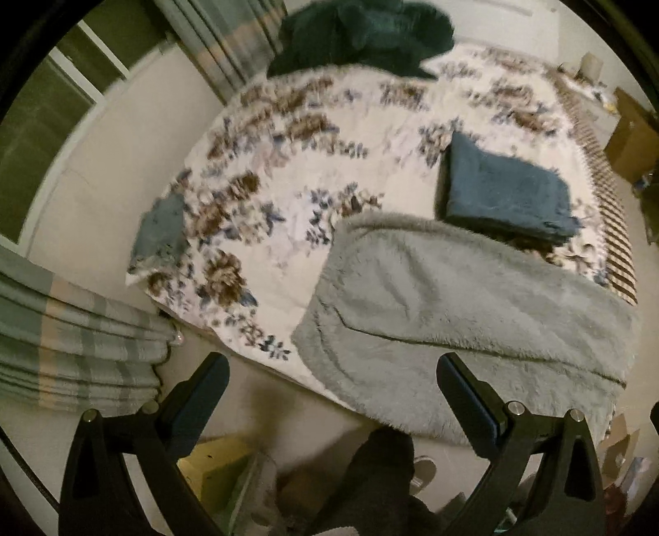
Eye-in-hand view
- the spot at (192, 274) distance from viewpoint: 0.581 metres.
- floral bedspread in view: Y.
